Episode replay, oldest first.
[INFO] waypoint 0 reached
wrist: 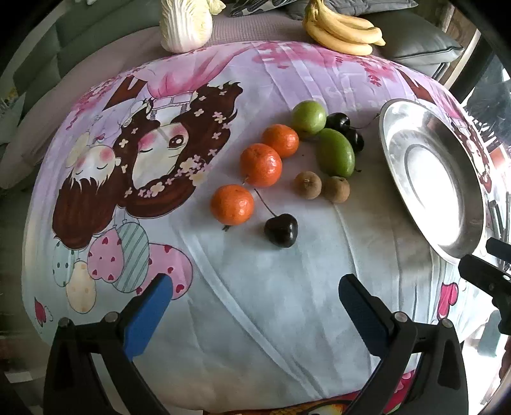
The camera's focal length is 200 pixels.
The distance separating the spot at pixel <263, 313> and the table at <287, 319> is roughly 21 millimetres.
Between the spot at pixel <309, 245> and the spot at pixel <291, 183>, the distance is 62 millimetres.
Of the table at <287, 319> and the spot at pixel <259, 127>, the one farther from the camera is the spot at pixel <259, 127>.
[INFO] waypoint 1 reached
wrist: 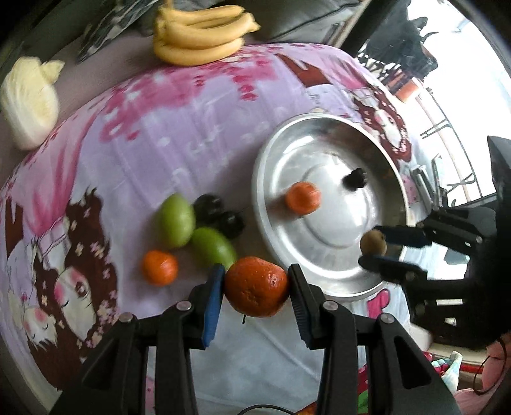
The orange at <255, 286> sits 96 millimetres from the camera.
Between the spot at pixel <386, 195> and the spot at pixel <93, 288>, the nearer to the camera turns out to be the spot at pixel <93, 288>.
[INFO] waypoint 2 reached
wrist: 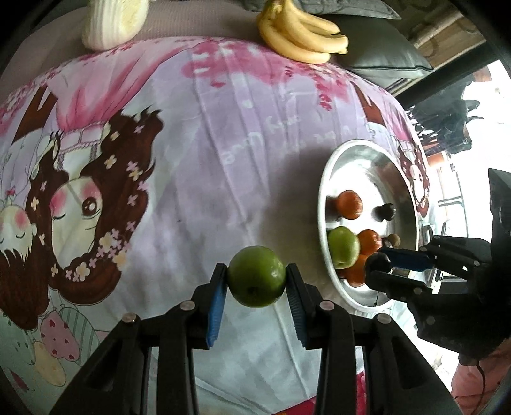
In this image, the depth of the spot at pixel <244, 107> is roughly 222 millimetres.
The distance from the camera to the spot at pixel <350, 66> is 334 millimetres.
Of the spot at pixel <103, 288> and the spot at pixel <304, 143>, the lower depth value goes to the spot at pixel <103, 288>.
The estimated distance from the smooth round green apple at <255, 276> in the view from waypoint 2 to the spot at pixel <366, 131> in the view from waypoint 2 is 346 millimetres.
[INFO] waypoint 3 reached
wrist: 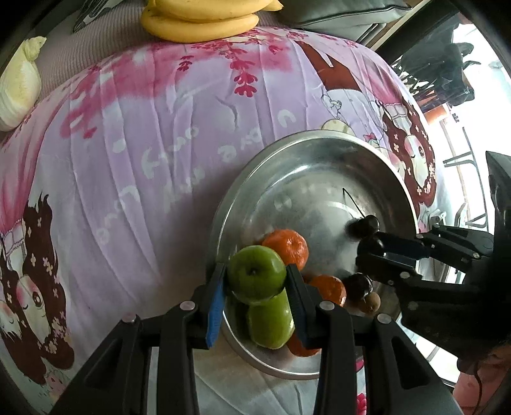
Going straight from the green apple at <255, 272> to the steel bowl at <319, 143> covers 126 millimetres.
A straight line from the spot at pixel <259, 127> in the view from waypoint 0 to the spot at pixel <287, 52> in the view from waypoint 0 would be 202 millimetres long.
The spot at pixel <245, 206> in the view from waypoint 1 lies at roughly 209 millimetres from the camera.
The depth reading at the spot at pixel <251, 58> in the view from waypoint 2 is 239 millimetres.
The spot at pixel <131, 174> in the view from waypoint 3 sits 151 millimetres from the camera.
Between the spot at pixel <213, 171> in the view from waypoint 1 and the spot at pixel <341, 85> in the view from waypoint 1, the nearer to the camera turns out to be the spot at pixel <213, 171> in the view from waypoint 1.
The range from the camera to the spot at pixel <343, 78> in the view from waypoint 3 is 230 millimetres.
